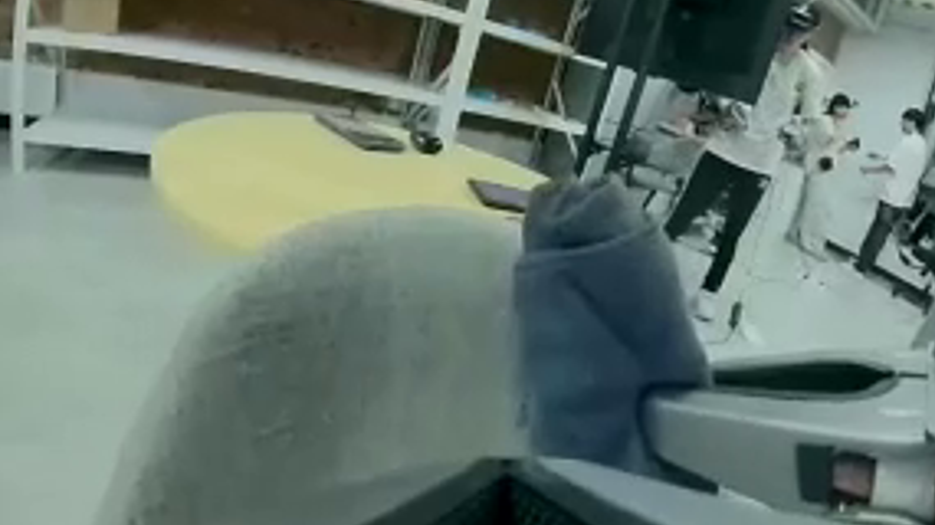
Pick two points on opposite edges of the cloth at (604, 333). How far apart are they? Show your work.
Real span ≈ 6.7 cm
Endpoints: (516, 333), (697, 333)
Span in the image = 697 − 516 = 181 px
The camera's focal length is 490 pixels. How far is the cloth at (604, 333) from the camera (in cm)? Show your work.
Distance from the camera = focal length × real span / span in the image = 490 × 6.7 / 181 = 18.1 cm
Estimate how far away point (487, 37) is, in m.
2.948
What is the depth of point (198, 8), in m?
2.211
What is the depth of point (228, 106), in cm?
249.0
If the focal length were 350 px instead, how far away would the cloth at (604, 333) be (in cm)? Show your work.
Distance from the camera = focal length × real span / span in the image = 350 × 6.7 / 181 = 13.0 cm
